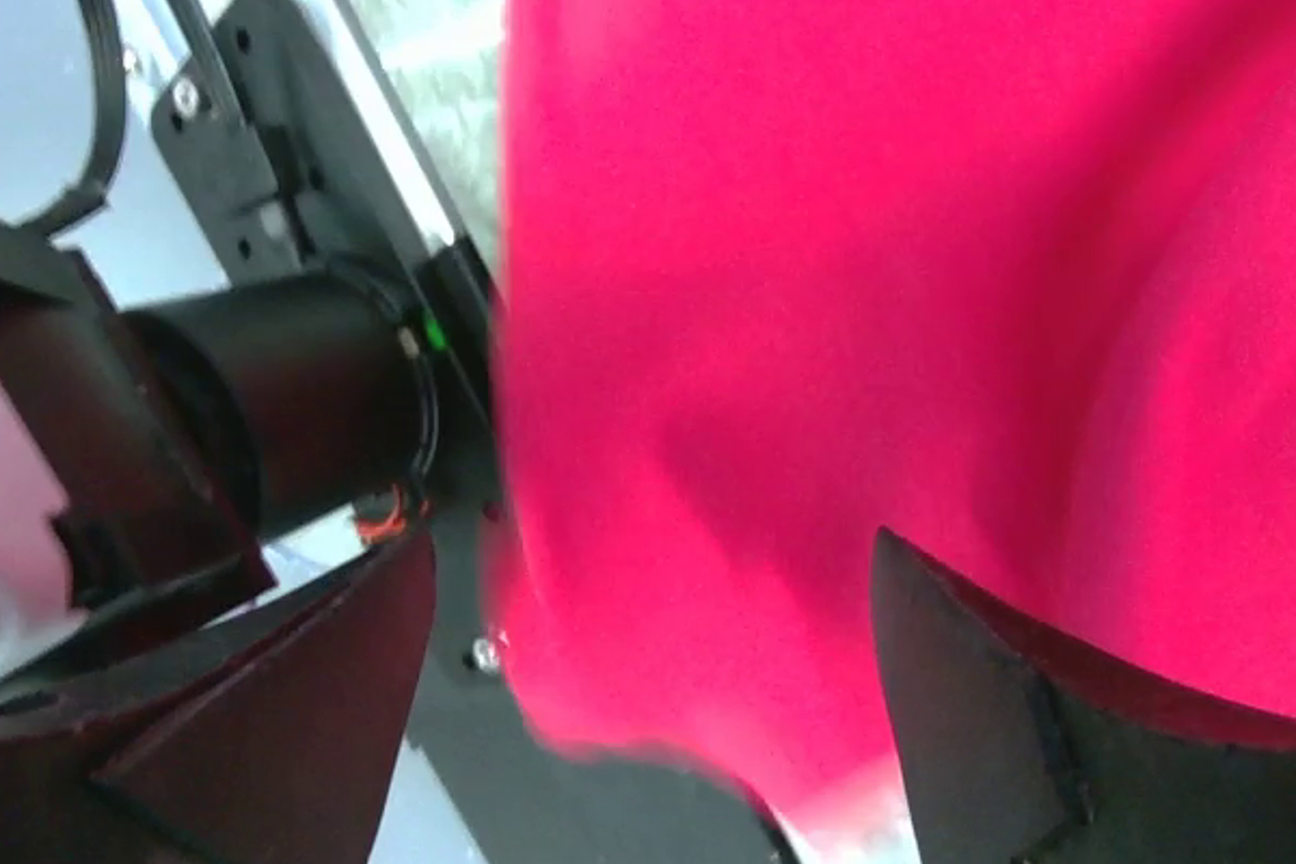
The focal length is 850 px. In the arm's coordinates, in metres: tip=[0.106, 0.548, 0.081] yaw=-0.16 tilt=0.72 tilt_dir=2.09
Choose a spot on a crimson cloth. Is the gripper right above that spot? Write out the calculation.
Crimson cloth: pixel (942, 238)
Where the gripper would land: (776, 453)
Offset right in the image ≈ 0.033 m
Offset up in the image ≈ 0.050 m
Image right, in the arm's axes = (cos(yaw), sin(yaw)) = (cos(-0.16), sin(-0.16)) = (0.987, -0.159)
Image up, in the arm's axes = (-sin(yaw), cos(yaw)) = (0.159, 0.987)
Move = offset right × image right + offset up × image up = 0.033 × (0.987, -0.159) + 0.050 × (0.159, 0.987) = (0.041, 0.044) m
Goal = tip + move = (0.106, 0.548) + (0.041, 0.044) = (0.147, 0.592) m
Distance to move = √(0.041² + 0.044²) = 0.060 m
Lined up (within 0.02 m)? 0.060 ≥ 0.02, so no
